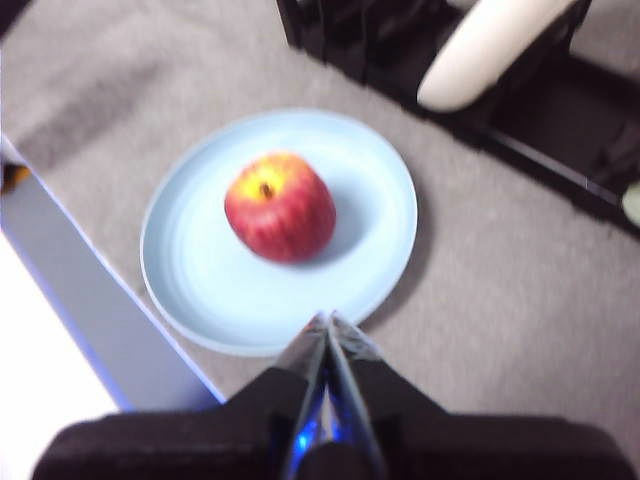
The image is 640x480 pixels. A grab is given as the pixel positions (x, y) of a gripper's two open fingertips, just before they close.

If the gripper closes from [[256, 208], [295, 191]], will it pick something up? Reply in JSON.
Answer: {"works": false, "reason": "too_narrow"}

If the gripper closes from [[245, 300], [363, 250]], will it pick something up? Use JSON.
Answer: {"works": false, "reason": "misses"}

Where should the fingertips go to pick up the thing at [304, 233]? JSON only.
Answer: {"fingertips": [[221, 242], [343, 189]]}

